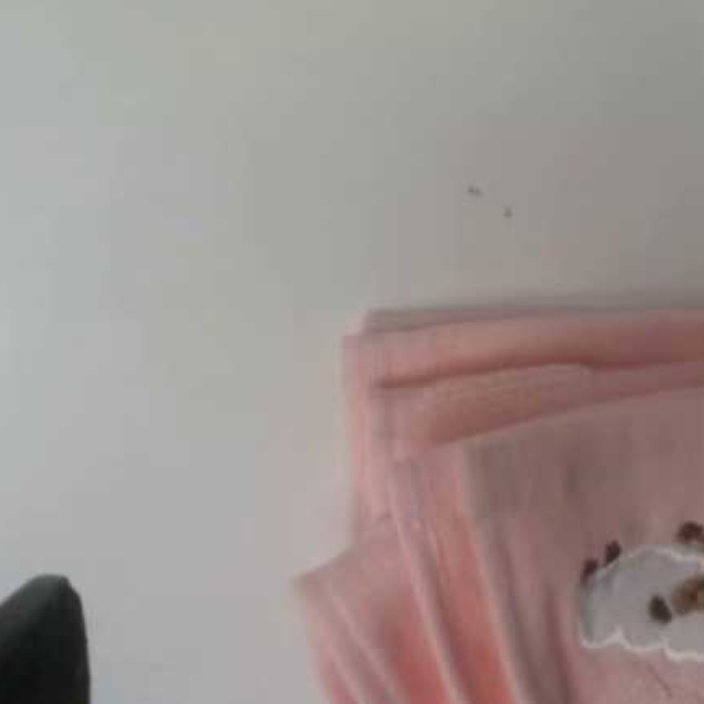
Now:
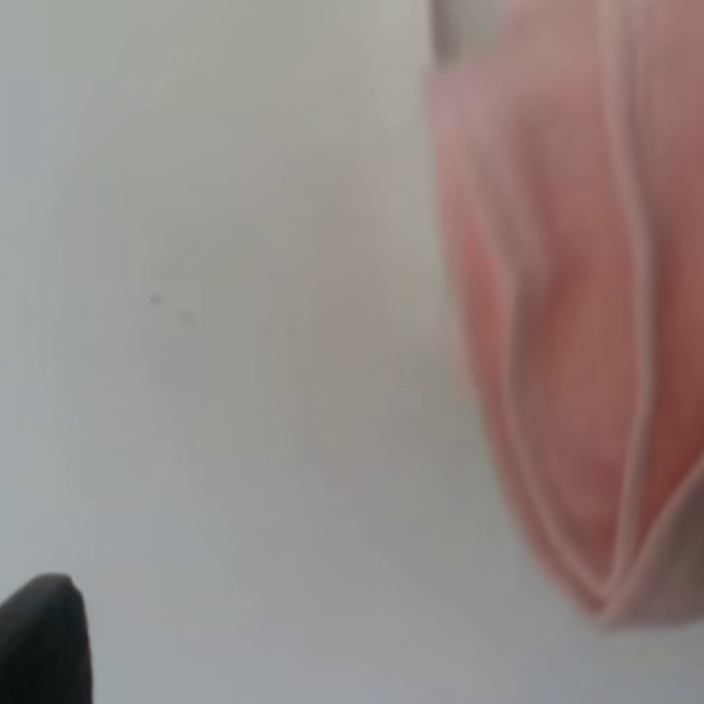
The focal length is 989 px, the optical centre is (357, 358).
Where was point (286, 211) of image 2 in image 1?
[615, 113]
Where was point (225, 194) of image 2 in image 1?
[551, 93]
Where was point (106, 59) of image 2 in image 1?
out of view
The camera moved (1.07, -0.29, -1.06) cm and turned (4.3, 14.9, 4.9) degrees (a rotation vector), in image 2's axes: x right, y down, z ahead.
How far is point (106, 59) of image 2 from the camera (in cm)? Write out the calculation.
In image 1: out of view, so can't triangulate
Estimated depth ≈ 21.1 cm
